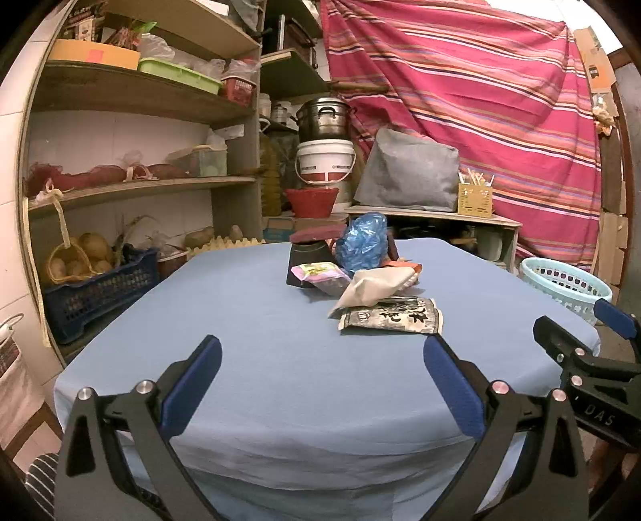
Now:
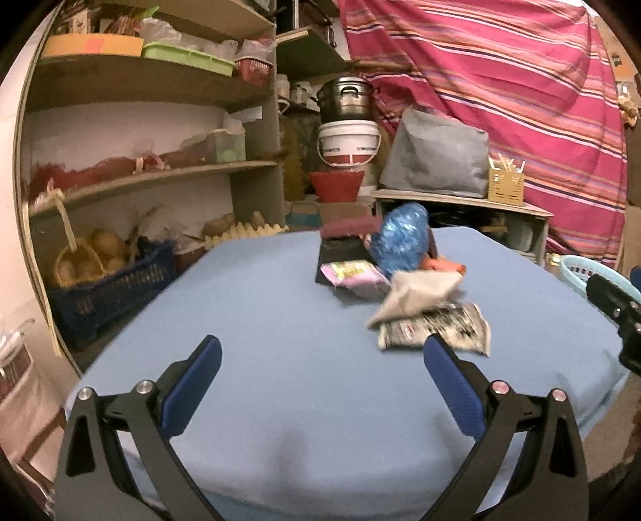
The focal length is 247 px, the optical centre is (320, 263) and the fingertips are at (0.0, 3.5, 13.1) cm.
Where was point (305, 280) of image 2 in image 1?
[278, 281]
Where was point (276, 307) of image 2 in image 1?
[248, 303]
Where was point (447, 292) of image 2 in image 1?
[402, 286]
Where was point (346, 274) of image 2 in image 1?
[312, 272]
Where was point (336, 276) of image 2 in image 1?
[304, 274]
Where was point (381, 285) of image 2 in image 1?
[343, 282]
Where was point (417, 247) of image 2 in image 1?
[377, 249]
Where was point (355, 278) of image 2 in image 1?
[320, 275]
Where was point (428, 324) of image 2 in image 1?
[383, 311]
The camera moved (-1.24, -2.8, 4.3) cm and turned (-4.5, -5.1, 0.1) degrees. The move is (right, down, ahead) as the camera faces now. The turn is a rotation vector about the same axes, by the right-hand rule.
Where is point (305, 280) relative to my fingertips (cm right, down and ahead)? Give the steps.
Match in image 1: (278, 281)
Lens distortion: small
Corrected for the turn = (278, 281) rotated by (4.5, 5.1, -0.1) degrees = (300, 262)
Parallax in y = 262 - 280 = -18 px
Pixels from centre = 262 - 263 = -1 px
Depth = (focal length · move down - pixels from centre · move ahead) / parallax = (247 · (-2.8) - (-1) · 4.3) / (-18) = (-691.6 - (-4.3)) / (-18) = -687.3 / (-18) = 38.2 cm
Right of the camera = (x - centre x) · depth / focal length = (305 - 320) · 38.2 / 247 = -2.3 cm
Down from the camera = (y - centre y) · depth / focal length = (280 - 263) · 38.2 / 247 = 2.6 cm
Offset = (right, down, depth) - fingertips = (-2.3, 2.6, 38.2) - (0.0, 3.5, 13.1) = (-2.3, -0.9, 25.1) cm
If I closed now, would that point be between the fingertips? no
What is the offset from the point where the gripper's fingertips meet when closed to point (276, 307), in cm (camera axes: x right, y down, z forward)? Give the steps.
Match in image 1: (248, 303)
Lens distortion: small
Corrected for the turn = (248, 303) rotated by (4.5, 5.1, -0.1) degrees = (272, 283)
Parallax in y = 283 - 307 = -24 px
Pixels from centre = 283 - 263 = 20 px
Depth = (focal length · move down - pixels from centre · move ahead) / parallax = (247 · (-2.8) - 20 · 4.3) / (-24) = (-691.6 - 86) / (-24) = -777.6 / (-24) = 32.4 cm
Right of the camera ≈ -6.0 cm
Down from the camera ≈ 5.9 cm
Offset = (right, down, depth) - fingertips = (-6.0, 5.9, 32.4) - (0.0, 3.5, 13.1) = (-6.0, 2.4, 19.3) cm
If I closed now, would that point be between the fingertips? no
